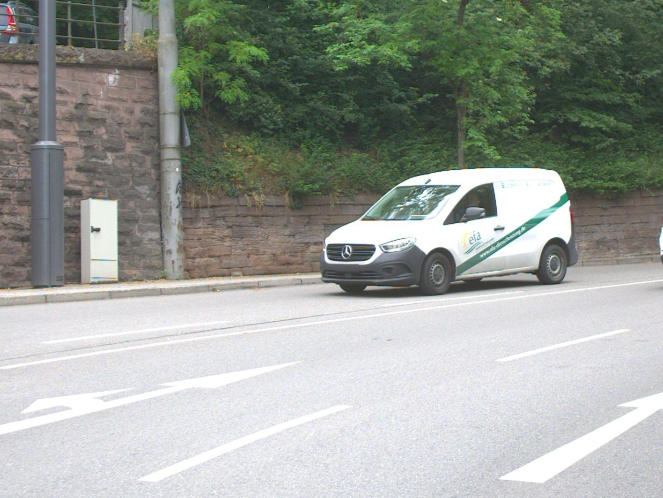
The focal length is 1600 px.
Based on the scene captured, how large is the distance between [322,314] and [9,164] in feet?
27.8

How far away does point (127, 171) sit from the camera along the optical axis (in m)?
28.0

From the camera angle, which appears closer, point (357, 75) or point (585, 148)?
point (357, 75)

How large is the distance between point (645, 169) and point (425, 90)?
552cm

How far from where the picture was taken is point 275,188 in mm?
30469

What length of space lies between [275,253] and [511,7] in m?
7.86

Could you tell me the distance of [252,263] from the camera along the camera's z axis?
2991 cm

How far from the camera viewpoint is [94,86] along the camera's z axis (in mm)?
27817

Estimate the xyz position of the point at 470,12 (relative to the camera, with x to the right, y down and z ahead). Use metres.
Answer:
(2.91, -4.90, 33.47)

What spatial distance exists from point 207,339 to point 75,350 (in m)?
1.66

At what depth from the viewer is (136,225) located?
27930mm

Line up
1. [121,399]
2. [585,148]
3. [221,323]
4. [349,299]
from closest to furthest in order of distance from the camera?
[121,399], [221,323], [349,299], [585,148]

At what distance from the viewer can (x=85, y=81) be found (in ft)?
90.7

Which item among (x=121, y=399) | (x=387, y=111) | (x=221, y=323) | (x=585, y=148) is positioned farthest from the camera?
(x=585, y=148)

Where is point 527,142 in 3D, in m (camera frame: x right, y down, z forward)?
(4.36, -2.34, 35.57)

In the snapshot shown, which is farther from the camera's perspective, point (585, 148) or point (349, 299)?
point (585, 148)

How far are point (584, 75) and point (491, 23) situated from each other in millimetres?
4169

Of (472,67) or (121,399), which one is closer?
(121,399)

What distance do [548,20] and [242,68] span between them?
5962mm

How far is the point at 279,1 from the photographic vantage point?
3343 cm

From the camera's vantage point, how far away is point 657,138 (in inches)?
1466

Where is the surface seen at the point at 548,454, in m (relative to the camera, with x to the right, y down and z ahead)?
(1.31, 1.23, 9.71)

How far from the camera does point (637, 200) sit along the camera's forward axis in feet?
119
